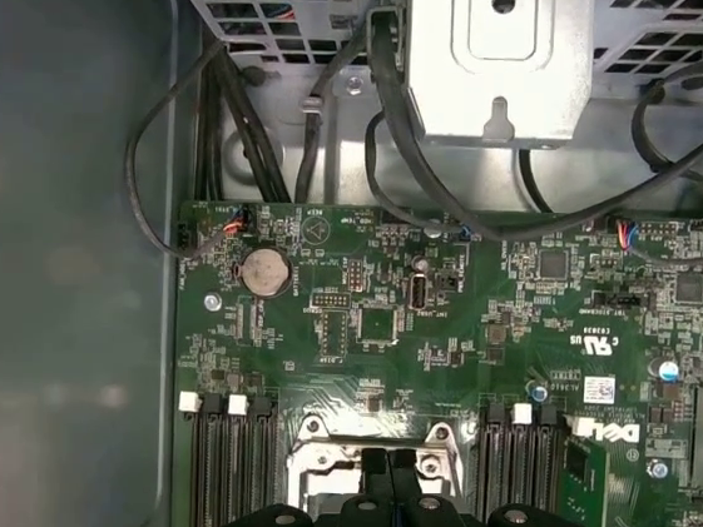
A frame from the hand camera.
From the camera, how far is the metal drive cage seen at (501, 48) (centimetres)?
13.1 cm.
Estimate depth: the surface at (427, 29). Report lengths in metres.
0.133 m.
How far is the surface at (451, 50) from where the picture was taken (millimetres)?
132 mm.
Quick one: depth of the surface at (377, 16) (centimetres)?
15.5 cm.
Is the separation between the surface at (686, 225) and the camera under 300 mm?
Yes.
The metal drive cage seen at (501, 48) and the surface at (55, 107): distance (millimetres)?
121 mm.
